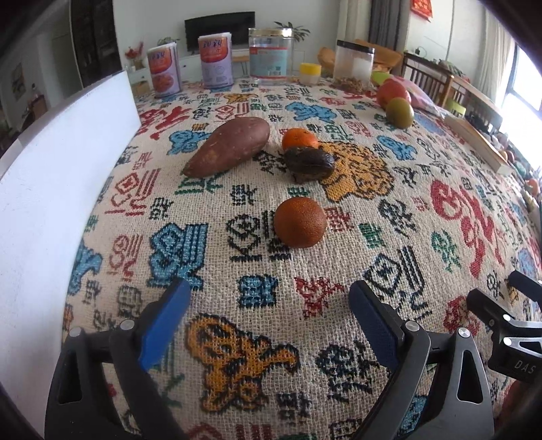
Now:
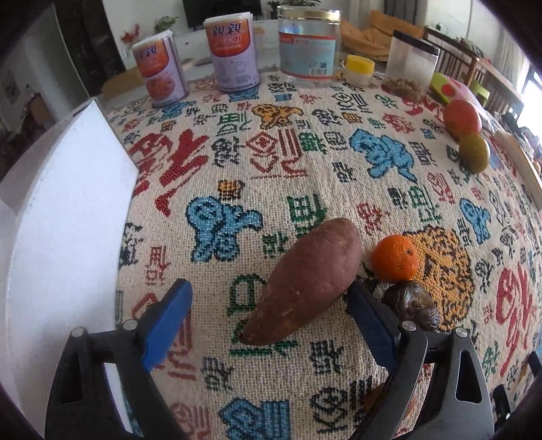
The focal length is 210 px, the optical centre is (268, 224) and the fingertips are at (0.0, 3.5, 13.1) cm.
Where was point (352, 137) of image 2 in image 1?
[288, 105]
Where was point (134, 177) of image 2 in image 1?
[138, 126]
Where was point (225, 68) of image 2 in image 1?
[209, 71]
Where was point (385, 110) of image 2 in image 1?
[324, 95]
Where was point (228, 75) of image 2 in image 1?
[211, 76]
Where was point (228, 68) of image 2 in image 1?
[211, 71]
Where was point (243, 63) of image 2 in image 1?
[222, 68]
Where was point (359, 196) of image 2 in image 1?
[283, 127]
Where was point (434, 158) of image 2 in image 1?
[358, 117]
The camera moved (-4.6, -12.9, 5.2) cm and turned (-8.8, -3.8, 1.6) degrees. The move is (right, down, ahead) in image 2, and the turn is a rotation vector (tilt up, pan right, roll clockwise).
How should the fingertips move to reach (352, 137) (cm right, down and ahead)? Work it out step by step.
Same point in image 1: (288, 105)
Lens distortion: too large to triangulate
Estimated depth ≈ 19.1 cm
Right of the camera ≈ 8.7 cm
Down from the camera ≈ -8.9 cm
From the fingertips = (right, down, depth) - fingertips = (8.7, -8.9, 19.1) - (0.0, 3.5, 13.1) = (8.7, -12.4, 6.0) cm
Between the fingers? no
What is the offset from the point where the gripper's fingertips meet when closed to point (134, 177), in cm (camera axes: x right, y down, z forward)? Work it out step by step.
Same point in image 1: (138, 126)
Lens distortion: too large to triangulate
Estimated depth ≈ 18.0 cm
Right of the camera ≈ -13.8 cm
Down from the camera ≈ -4.8 cm
From the fingertips = (right, down, depth) - fingertips = (-13.8, -4.8, 18.0) - (0.0, 3.5, 13.1) = (-13.8, -8.3, 4.9) cm
Between the fingers? no
